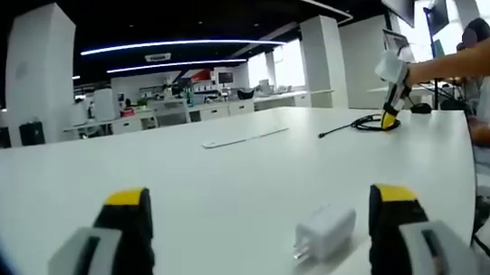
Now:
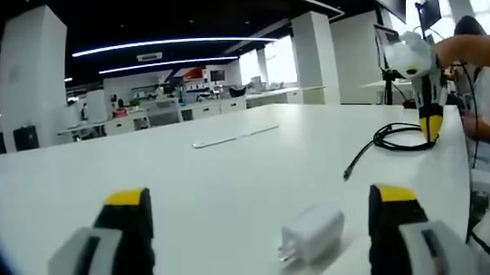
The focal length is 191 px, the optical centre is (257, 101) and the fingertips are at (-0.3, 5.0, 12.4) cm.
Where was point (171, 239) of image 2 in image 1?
[174, 238]
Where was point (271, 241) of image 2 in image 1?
[283, 240]
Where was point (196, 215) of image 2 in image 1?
[205, 214]
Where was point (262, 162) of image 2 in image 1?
[272, 163]
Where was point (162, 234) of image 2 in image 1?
[164, 234]
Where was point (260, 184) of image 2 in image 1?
[271, 185]
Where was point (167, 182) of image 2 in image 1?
[173, 180]
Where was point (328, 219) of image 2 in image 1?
[341, 217]
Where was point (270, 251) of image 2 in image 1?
[283, 250]
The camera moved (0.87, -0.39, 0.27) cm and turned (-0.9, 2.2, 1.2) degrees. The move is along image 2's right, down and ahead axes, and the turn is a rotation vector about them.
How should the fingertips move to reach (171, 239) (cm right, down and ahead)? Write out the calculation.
In image 1: (174, 238)
Lens distortion: too large to triangulate
Estimated depth ≈ 15.1 cm
Right of the camera ≈ -9.3 cm
Down from the camera ≈ 14.9 cm
Offset = (right, down, depth) - fingertips = (-9.3, 14.9, 15.1) - (-0.3, 5.0, 12.4) = (-9.0, 9.9, 2.7) cm
Is that point where the fingertips would close? no
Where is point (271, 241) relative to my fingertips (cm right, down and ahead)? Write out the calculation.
In image 1: (283, 240)
Lens distortion: too large to triangulate
Estimated depth ≈ 14.7 cm
Right of the camera ≈ 1.3 cm
Down from the camera ≈ 13.5 cm
Offset = (right, down, depth) - fingertips = (1.3, 13.5, 14.7) - (-0.3, 5.0, 12.4) = (1.6, 8.5, 2.3) cm
Is that point where the fingertips would close? no
